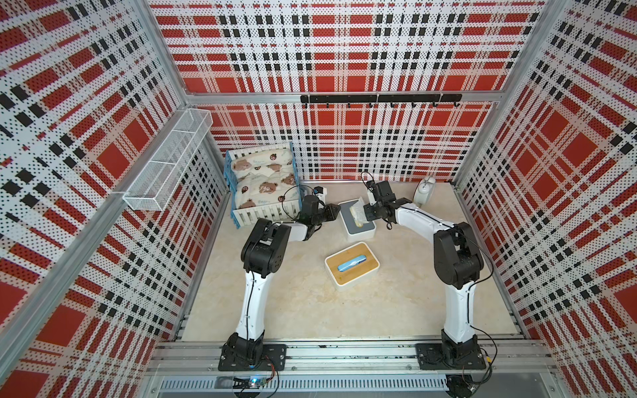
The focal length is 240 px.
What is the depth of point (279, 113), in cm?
99.5
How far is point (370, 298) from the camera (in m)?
0.874
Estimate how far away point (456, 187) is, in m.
1.252
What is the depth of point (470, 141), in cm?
109.0
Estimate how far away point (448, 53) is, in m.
0.818
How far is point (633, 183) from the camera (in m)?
0.542
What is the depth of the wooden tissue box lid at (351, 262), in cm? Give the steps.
Actual size: about 17.6 cm
Endpoints: (330, 272), (372, 252)
Apparent size = sqrt((372 - 330)^2 + (272 - 252)^2) = 47 px
Distance from the camera = focal length * actual size / apparent size = 240 * 17.6 / 47 = 89.9 cm
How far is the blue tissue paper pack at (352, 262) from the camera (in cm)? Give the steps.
Actual size: about 12.1 cm
Endpoints: (338, 270), (366, 255)
Apparent size = sqrt((366 - 338)^2 + (270 - 255)^2) = 32 px
Distance from the camera = focal length * actual size / apparent size = 240 * 12.1 / 32 = 90.8 cm
